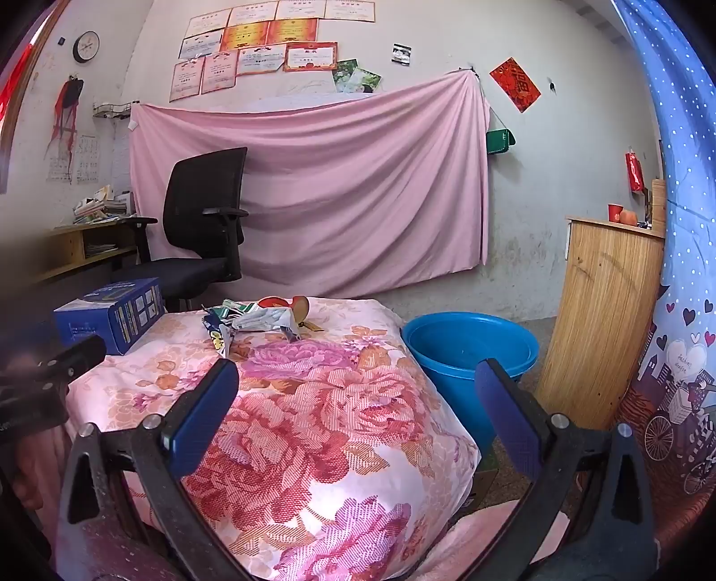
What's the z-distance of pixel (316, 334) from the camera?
Roughly 41.0 centimeters.
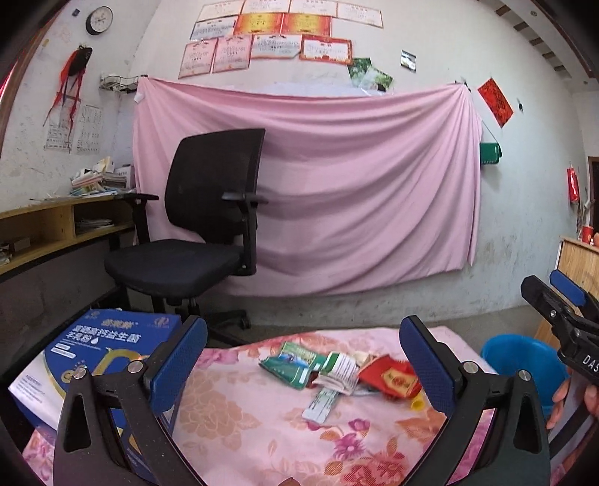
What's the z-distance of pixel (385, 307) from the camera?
Roughly 121.9 centimeters.
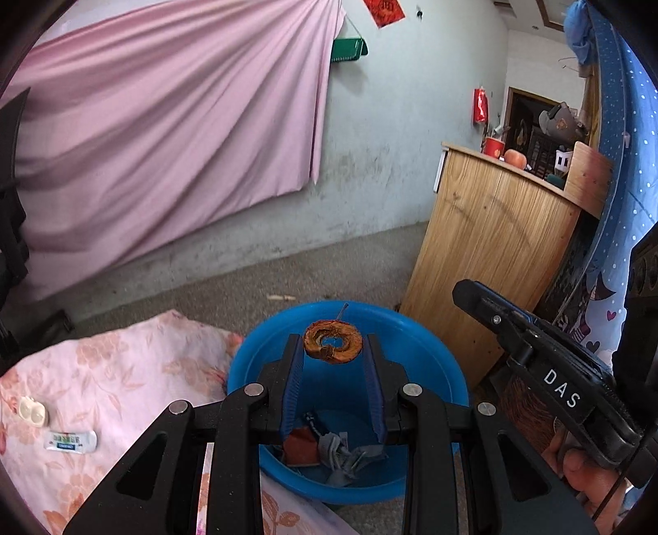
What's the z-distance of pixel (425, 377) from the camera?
Roughly 30.1 centimeters.
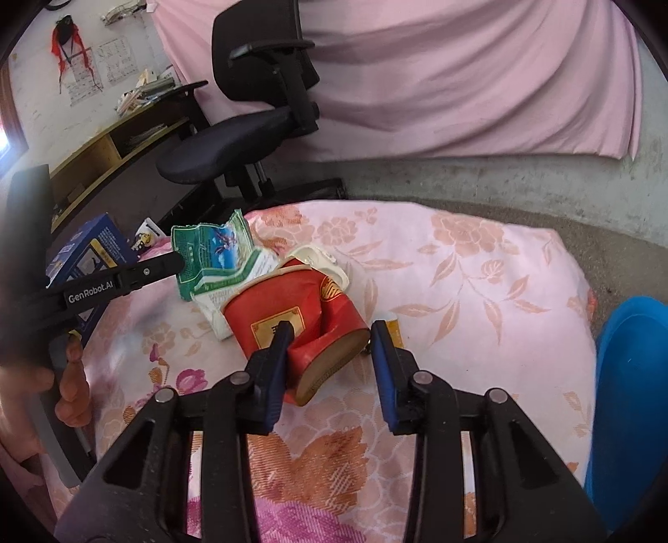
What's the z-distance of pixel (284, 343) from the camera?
Roughly 9.9 centimeters.
